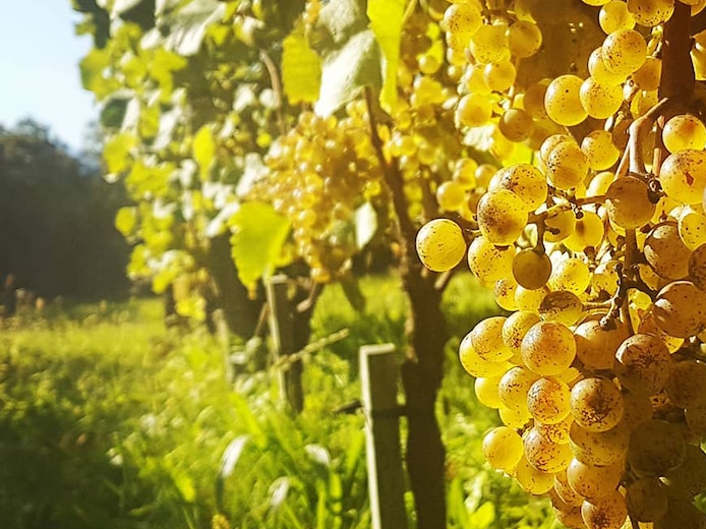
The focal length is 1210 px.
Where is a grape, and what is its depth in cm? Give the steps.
Location: (643, 363)
Endpoints: (638, 335), (648, 393)
Span in the image = sqrt((648 - 638)**2 + (393 - 335)**2) = 59 px
Real span ~ 1.4 cm
Depth = focal length * real span / span in the image = 1210 * 1.4 / 59 = 28.7 cm
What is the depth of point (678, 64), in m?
0.305
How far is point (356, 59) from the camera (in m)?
0.420
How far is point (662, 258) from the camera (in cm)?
29.4
